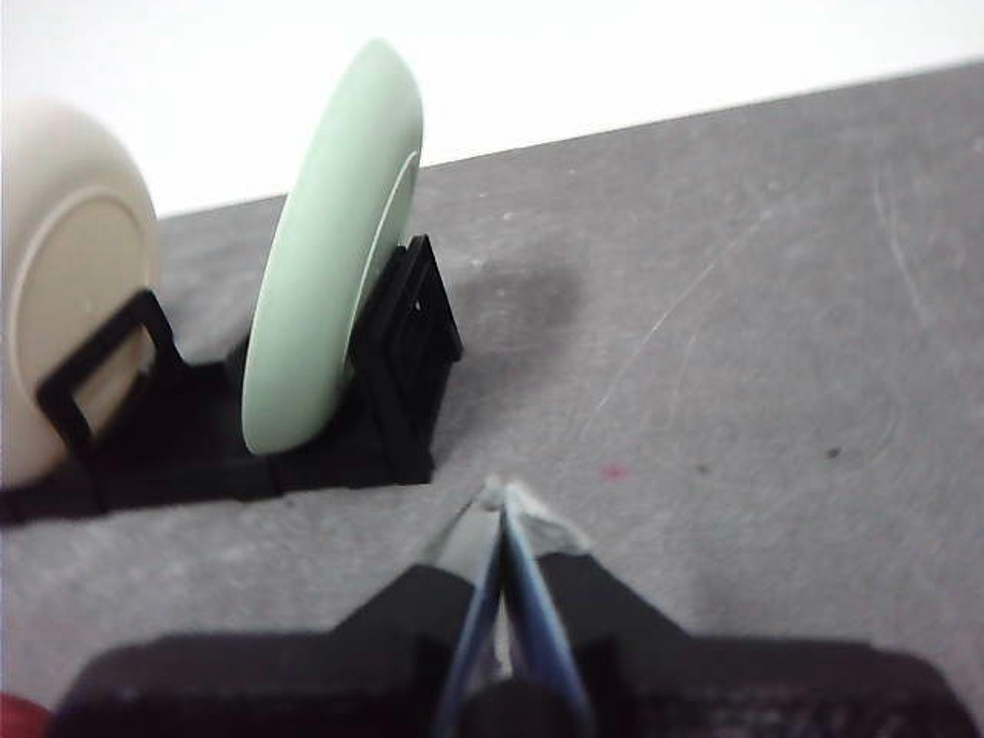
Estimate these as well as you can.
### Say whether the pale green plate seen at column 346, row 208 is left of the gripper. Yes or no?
yes

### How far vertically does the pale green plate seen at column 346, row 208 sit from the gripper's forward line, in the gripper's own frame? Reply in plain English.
3.5 cm up.

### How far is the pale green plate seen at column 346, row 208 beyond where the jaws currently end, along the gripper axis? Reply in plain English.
Still 14.3 cm.

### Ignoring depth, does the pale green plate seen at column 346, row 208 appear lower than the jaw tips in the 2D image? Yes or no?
No.

